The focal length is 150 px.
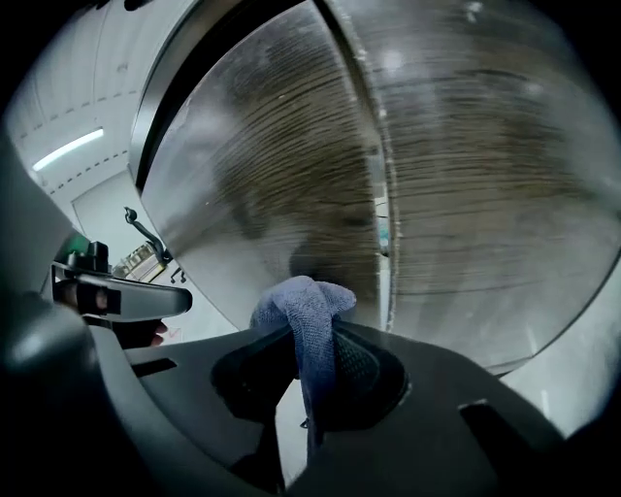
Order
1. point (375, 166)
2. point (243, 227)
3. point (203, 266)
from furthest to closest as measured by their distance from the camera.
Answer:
point (203, 266) > point (243, 227) > point (375, 166)

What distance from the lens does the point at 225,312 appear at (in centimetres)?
28.6

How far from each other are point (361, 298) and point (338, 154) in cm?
11.0

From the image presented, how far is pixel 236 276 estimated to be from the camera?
0.549 ft

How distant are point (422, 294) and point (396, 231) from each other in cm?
5.9

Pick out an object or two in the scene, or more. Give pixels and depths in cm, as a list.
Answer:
- cloth (306, 306): 8.7 cm
- wood-grain cabinet door (281, 166): 7.8 cm

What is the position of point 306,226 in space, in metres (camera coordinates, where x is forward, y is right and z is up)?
(0.096, -0.003, 0.014)

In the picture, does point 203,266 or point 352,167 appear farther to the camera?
point 203,266

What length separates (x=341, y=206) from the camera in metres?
0.080

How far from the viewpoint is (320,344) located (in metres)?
0.077

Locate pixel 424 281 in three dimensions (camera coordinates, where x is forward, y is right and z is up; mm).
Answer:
(87, 79, -24)

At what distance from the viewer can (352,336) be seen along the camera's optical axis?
0.236ft

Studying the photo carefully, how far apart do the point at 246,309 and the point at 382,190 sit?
24.4cm

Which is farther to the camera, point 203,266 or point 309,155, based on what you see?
point 203,266

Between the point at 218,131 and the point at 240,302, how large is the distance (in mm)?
221

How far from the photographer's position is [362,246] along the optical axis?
0.090 metres

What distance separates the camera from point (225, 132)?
0.073 m

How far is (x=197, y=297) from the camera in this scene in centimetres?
107.2
